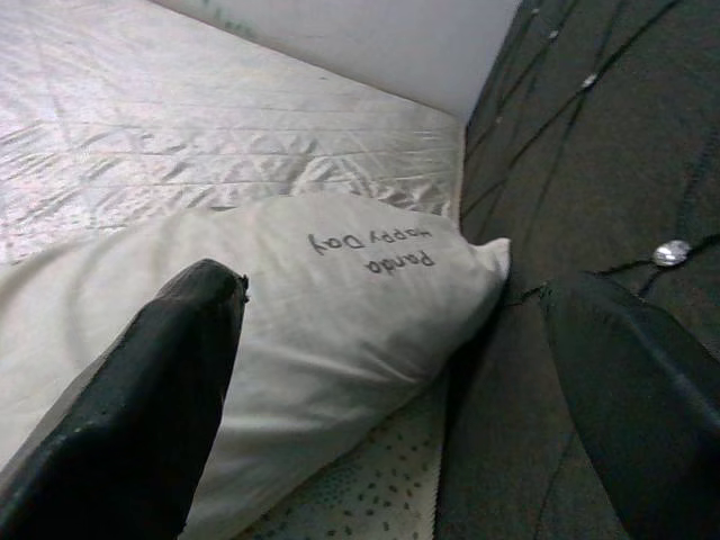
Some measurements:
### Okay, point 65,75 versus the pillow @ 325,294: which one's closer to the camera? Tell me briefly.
Closer: the pillow @ 325,294

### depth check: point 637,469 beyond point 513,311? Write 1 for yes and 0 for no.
0

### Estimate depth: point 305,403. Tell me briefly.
That's 13.5 in.

